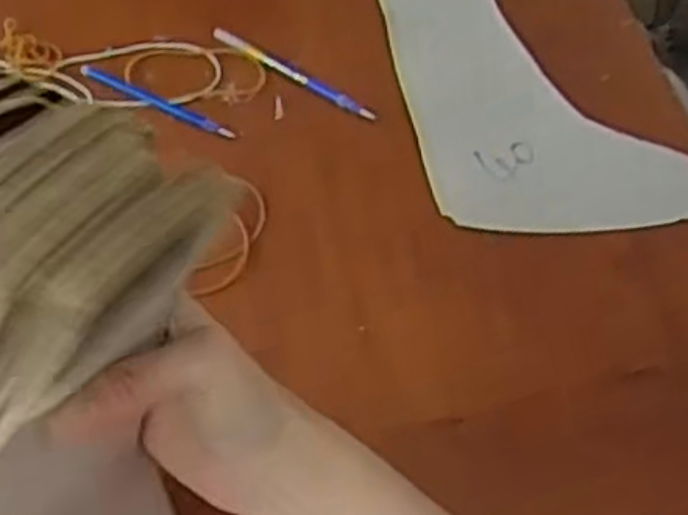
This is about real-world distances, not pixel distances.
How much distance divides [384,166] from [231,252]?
4.13 inches

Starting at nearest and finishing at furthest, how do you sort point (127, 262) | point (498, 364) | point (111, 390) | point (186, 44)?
point (127, 262), point (111, 390), point (498, 364), point (186, 44)

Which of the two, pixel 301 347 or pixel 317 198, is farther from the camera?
pixel 317 198

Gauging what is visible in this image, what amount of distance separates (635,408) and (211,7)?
378mm

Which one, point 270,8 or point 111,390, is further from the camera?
point 270,8

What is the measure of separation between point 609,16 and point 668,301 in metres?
0.214

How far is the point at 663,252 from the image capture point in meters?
0.538

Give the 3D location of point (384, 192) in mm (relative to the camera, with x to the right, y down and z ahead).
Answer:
(23, -37, 567)

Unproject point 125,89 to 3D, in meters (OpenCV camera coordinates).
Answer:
(-0.134, -0.102, 0.610)

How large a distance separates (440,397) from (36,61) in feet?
1.101

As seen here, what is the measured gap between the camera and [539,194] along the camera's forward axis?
1.841 ft

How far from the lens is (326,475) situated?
0.349 meters

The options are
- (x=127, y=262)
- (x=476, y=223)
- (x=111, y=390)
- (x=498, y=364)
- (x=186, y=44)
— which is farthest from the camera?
(x=186, y=44)

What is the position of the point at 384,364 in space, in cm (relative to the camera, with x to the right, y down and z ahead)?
(2.1, 5.5, 50.1)

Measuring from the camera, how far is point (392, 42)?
0.631 metres

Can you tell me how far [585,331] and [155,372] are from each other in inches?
10.84

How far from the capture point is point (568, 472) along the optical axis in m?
0.470

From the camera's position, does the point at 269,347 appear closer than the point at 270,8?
Yes

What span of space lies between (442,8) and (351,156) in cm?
13.1

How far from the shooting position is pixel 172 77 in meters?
0.620

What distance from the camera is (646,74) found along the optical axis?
622 millimetres

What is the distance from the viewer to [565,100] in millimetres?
589

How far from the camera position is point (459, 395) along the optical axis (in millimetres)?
489
